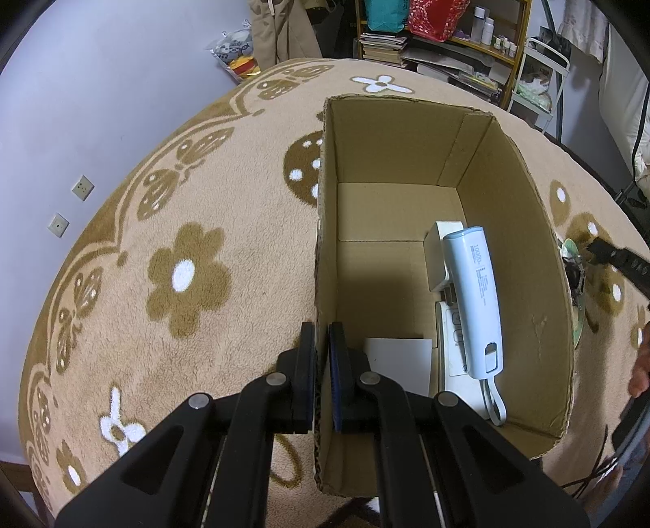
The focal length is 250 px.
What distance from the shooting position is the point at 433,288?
0.619ft

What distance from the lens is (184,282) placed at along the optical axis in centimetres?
22.9

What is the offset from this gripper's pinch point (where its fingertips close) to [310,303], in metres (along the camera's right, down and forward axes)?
(-0.008, -0.003, 0.078)

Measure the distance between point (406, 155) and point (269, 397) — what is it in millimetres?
218

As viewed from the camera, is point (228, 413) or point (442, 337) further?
point (442, 337)

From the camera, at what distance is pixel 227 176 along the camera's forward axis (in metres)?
0.28

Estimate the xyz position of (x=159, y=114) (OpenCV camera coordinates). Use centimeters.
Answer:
(-71.7, -67.2, 79.2)

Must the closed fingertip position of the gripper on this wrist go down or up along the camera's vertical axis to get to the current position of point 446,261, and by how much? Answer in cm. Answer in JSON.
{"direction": "up", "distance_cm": 3.8}

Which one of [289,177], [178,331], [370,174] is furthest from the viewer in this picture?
[289,177]

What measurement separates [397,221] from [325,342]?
15.3 cm

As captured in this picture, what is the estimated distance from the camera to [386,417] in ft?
0.20

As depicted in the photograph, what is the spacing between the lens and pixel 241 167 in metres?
0.28

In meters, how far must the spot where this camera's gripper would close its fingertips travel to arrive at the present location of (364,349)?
0.06

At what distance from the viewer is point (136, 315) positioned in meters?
0.22

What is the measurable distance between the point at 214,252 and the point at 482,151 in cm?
27.3

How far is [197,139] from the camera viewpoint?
341 millimetres

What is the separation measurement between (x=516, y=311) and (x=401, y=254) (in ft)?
0.37

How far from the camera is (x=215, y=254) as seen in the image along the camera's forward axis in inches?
9.33

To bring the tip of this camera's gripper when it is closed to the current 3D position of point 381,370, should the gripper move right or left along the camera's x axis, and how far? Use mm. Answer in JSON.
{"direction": "right", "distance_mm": 42}

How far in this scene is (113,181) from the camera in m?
0.78

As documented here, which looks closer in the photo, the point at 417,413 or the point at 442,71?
the point at 417,413

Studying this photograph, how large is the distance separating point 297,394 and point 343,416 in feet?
0.06

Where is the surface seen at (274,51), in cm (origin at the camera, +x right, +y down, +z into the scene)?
(-20.8, -94.1, 79.2)

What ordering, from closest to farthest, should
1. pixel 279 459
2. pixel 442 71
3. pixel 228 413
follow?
1. pixel 228 413
2. pixel 279 459
3. pixel 442 71

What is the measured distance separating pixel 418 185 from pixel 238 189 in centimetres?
19.8

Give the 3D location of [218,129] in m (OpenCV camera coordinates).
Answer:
(-0.166, -0.220, 0.341)

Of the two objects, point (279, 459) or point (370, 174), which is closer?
point (279, 459)
